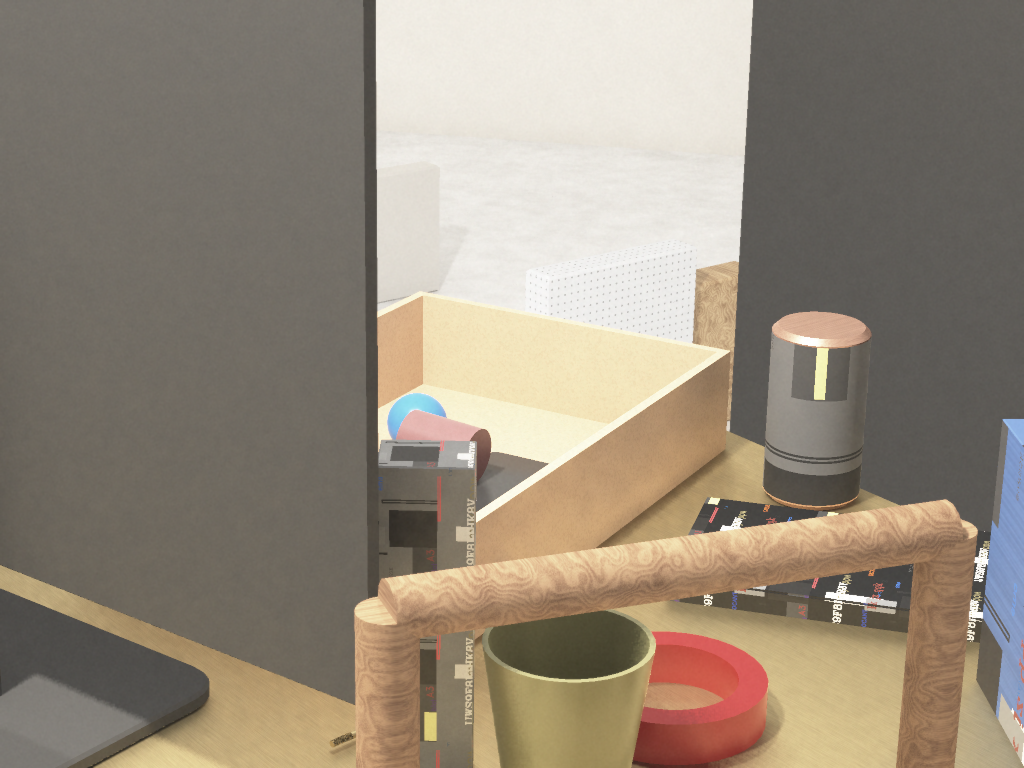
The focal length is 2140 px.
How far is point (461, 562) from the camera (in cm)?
104.7
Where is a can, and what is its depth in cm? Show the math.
Location: (816, 410)
Opposite edges: (767, 407), (865, 414)
Size in the image = √((865 − 767)² + (414 − 407)²) = 98 px
Actual size ≈ 6.6 cm
Depth = focal length × actual size ÷ size in the image = 2140 × 6.6 ÷ 98 = 144.1 cm
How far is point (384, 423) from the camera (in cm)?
157.7
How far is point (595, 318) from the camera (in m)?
3.06
